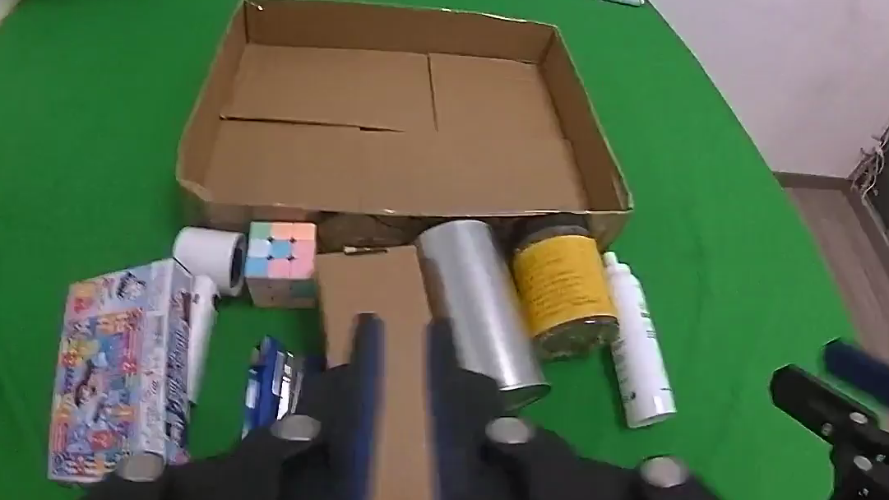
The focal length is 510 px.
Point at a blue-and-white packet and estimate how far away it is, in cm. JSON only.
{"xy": [273, 380], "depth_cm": 33.0}
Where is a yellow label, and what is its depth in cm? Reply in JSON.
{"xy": [565, 298], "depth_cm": 35.3}
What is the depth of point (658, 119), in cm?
61.0
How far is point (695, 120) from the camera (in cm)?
61.4
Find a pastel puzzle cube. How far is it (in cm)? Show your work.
Pixel: (281, 262)
Edges: (280, 222), (280, 307)
Span in the image = 307 − 222 = 85 px
Real span ≈ 7.1 cm
Depth = focal length × real span ÷ span in the image = 510 × 7.1 ÷ 85 = 42.6 cm
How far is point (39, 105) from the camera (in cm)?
61.6
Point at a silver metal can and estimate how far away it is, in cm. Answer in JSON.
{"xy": [483, 310], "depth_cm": 34.3}
